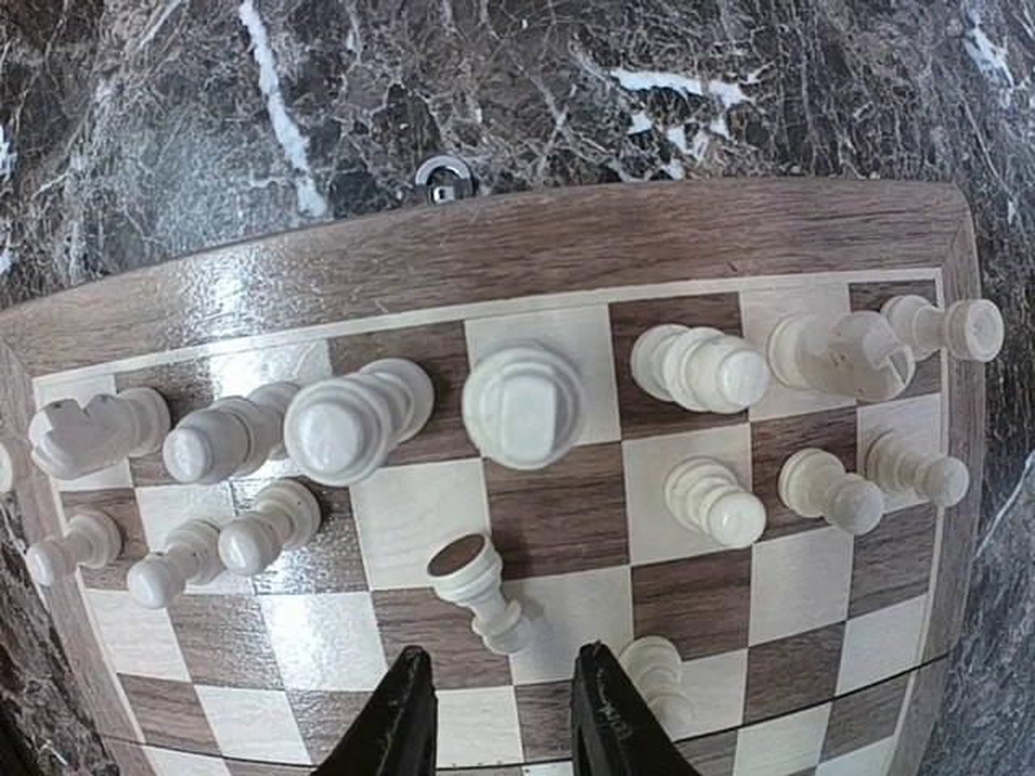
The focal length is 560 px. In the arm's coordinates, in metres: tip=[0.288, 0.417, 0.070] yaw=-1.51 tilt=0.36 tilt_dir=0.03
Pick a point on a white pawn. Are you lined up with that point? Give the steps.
White pawn: pixel (464, 573)
Going straight down, the gripper lands at: (503, 611)
Error right in the picture ≈ -0.008 m
Error up in the picture ≈ 0.014 m
Picture right, in the arm's axes = (cos(yaw), sin(yaw)) = (cos(-1.51), sin(-1.51)) = (0.061, -0.998)
Picture up, in the arm's axes = (-sin(yaw), cos(yaw)) = (0.998, 0.061)
Move = error right × picture right + error up × picture up = -0.008 × (0.061, -0.998) + 0.014 × (0.998, 0.061) = (0.013, 0.009) m
Target = tip + move = (0.288, 0.417) + (0.013, 0.009) = (0.301, 0.426) m
Distance to move = √(0.013² + 0.009²) = 0.016 m
Lined up (within 0.02 m)? 0.016 < 0.02, so yes
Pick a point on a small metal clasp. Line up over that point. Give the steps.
Small metal clasp: pixel (429, 168)
Going straight down, the gripper lands at: (503, 611)
Error right in the picture ≈ -0.019 m
Error up in the picture ≈ 0.105 m
Picture right, in the arm's axes = (cos(yaw), sin(yaw)) = (cos(-1.51), sin(-1.51)) = (0.061, -0.998)
Picture up, in the arm's axes = (-sin(yaw), cos(yaw)) = (0.998, 0.061)
Move = error right × picture right + error up × picture up = -0.019 × (0.061, -0.998) + 0.105 × (0.998, 0.061) = (0.104, 0.025) m
Target = tip + move = (0.288, 0.417) + (0.104, 0.025) = (0.392, 0.442) m
Distance to move = √(0.104² + 0.025²) = 0.107 m
Lined up before moving (within 0.02 m)? 0.107 ≥ 0.02, so no
